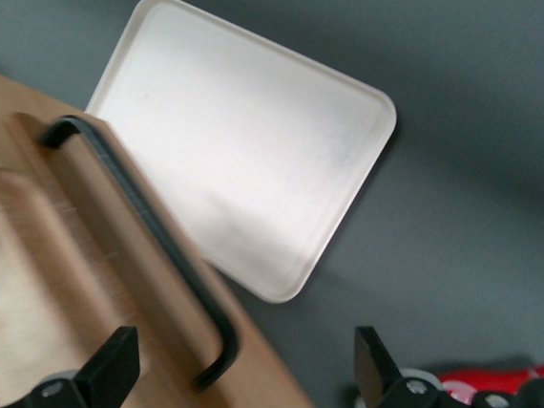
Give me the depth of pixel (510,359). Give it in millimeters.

371 mm

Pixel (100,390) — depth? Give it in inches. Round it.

4 in

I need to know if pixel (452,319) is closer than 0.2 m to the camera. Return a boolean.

false

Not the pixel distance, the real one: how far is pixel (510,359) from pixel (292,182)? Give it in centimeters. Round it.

29 cm

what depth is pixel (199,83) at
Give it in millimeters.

462 mm

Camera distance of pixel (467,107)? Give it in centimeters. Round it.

39 cm

